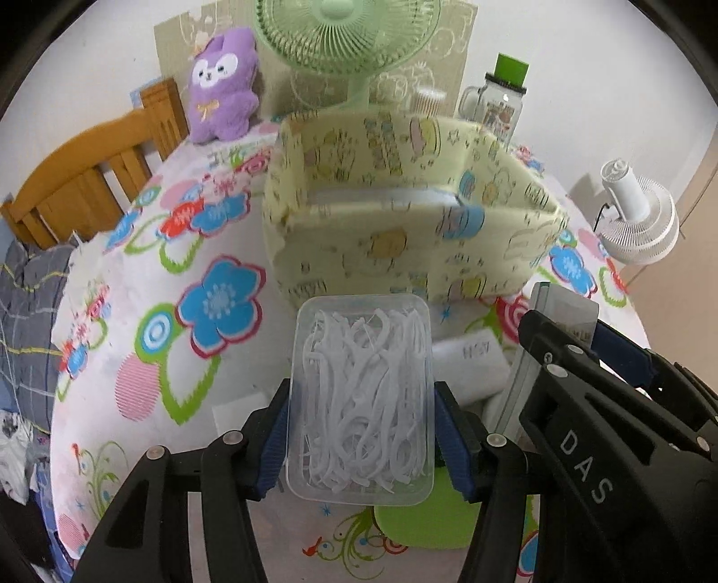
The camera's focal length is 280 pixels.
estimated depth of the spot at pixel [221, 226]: 25.0 centimeters
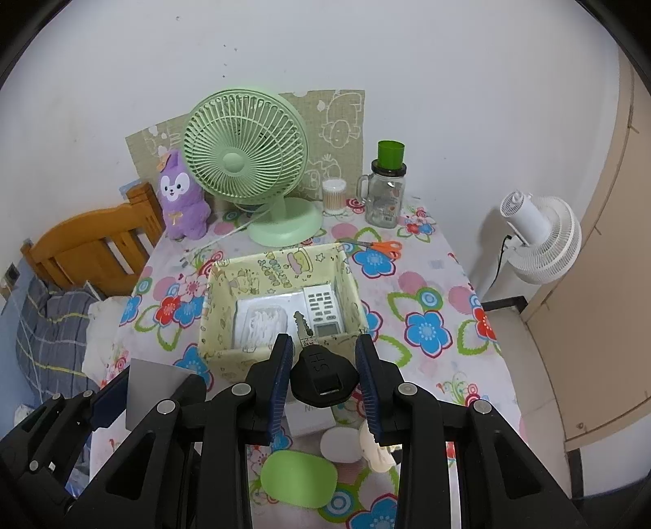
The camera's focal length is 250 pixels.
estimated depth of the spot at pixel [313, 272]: 38.4 centimeters
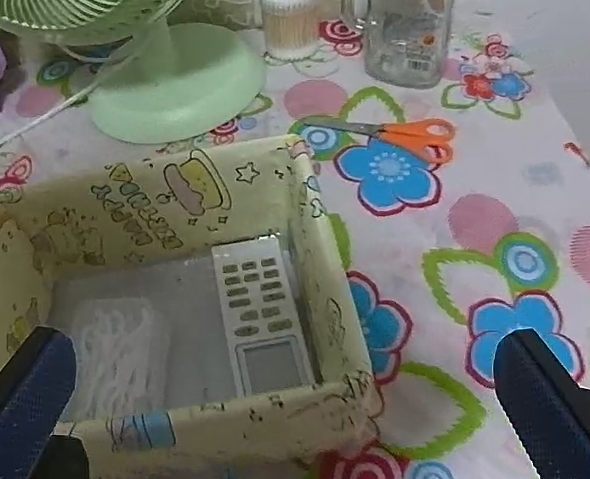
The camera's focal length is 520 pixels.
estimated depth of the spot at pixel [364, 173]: 40.0 centimeters
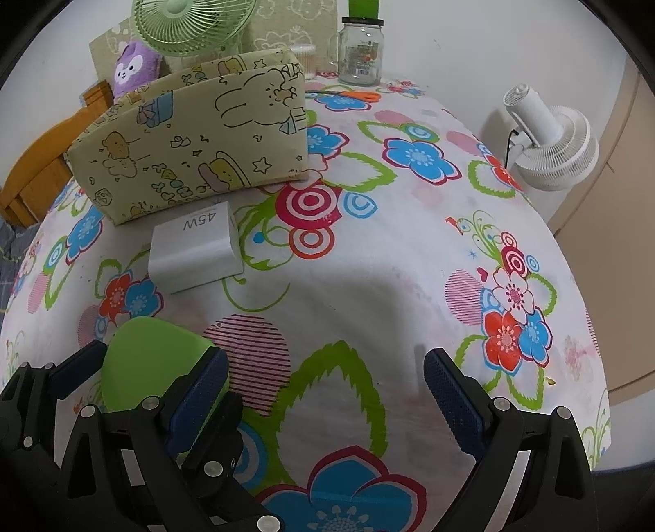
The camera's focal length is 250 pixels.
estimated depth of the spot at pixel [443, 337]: 12.7 centimeters
